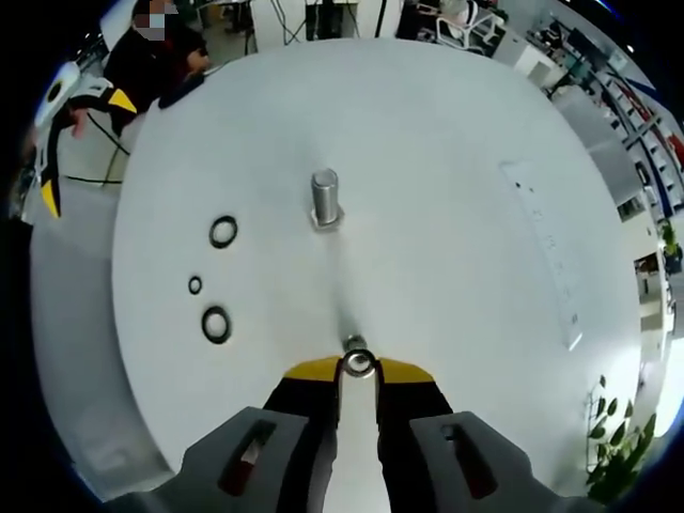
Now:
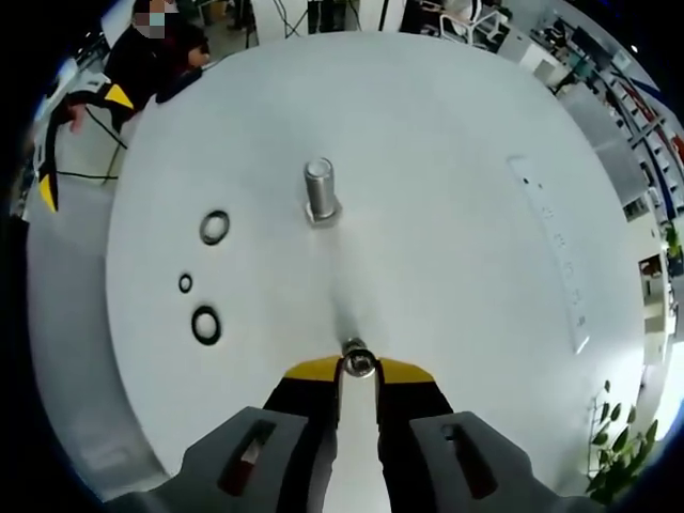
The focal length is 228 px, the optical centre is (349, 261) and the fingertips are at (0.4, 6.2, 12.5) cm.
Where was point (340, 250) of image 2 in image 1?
[342, 254]
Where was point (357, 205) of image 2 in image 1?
[357, 210]
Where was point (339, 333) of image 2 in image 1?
[340, 335]
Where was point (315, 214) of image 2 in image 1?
[319, 219]
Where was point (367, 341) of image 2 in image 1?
[367, 341]
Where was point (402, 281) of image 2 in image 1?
[399, 284]
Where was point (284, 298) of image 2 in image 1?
[290, 299]
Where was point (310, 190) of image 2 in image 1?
[316, 198]
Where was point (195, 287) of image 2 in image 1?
[205, 289]
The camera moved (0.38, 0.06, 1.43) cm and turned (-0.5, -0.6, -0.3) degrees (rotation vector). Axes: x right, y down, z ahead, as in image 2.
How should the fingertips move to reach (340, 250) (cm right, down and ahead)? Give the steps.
Same point in image 1: (342, 254)
Lens distortion: small
Corrected for the turn = (342, 254) rotated by (0.5, 0.6, 0.3) degrees = (344, 252)
Shift in x = 344 - 340 = 4 px, too small to triangulate
Estimated depth ~ 18.8 cm
Right of the camera = (x - centre x) * depth / focal length = (340 - 349) * 18.8 / 228 = -0.7 cm
Down from the camera = (y - centre y) * depth / focal length = (250 - 261) * 18.8 / 228 = -0.9 cm
From the fingertips = (right, down, depth) - fingertips = (-0.7, -0.9, 18.8) - (0.4, 6.2, 12.5) = (-1.1, -7.1, 6.3) cm
If I closed now, would that point be between the fingertips? no
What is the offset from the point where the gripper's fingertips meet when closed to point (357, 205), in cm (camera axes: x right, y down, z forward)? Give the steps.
Same point in image 1: (357, 210)
Lens distortion: small
Corrected for the turn = (357, 210) rotated by (0.5, 0.6, 0.3) degrees = (360, 208)
Shift in x = 360 - 357 = 3 px, too small to triangulate
Estimated depth ~ 19.9 cm
Right of the camera = (x - centre x) * depth / focal length = (357 - 349) * 19.9 / 228 = 0.7 cm
Down from the camera = (y - centre y) * depth / focal length = (205 - 261) * 19.9 / 228 = -4.9 cm
From the fingertips = (right, down, depth) - fingertips = (0.7, -4.9, 19.9) - (0.4, 6.2, 12.5) = (0.3, -11.1, 7.4) cm
If I closed now, would that point be between the fingertips? no
